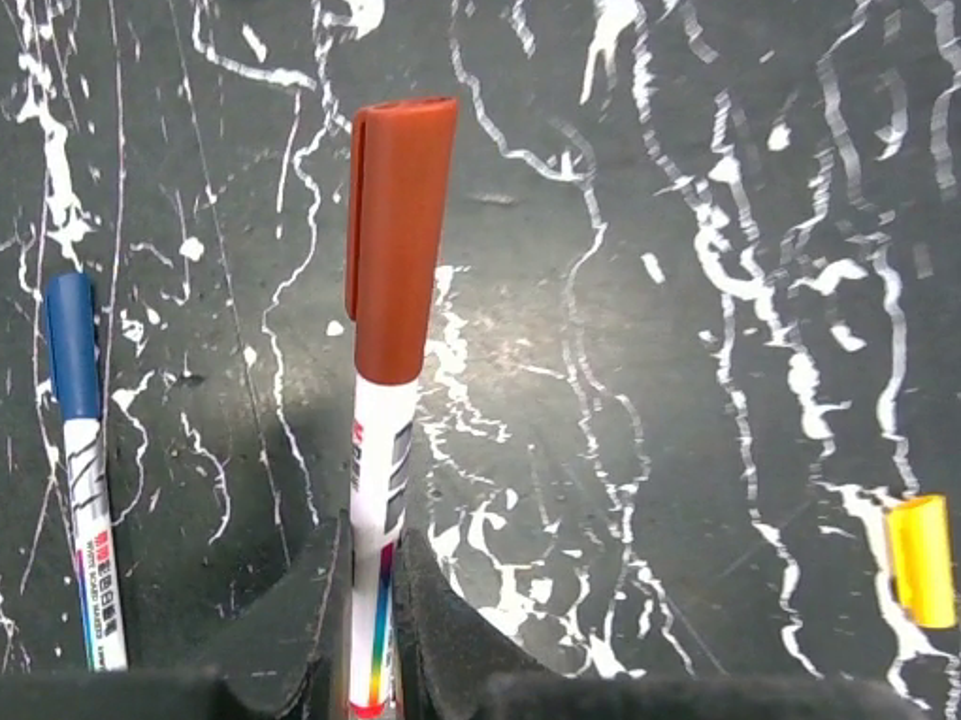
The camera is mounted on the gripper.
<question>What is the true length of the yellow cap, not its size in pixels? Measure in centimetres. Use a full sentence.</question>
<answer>The span of the yellow cap along its longest direction is 4.2 cm.</answer>
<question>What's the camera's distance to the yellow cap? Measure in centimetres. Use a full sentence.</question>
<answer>The camera is separated from the yellow cap by 23.3 cm.</answer>
